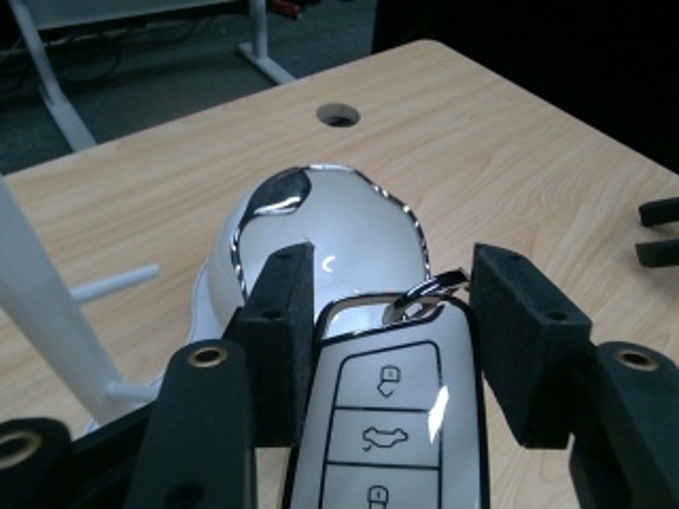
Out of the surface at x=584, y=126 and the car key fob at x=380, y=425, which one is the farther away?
the surface at x=584, y=126
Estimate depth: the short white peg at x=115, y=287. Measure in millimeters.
199 millimeters
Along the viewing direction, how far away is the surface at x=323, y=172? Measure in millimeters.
293 millimeters
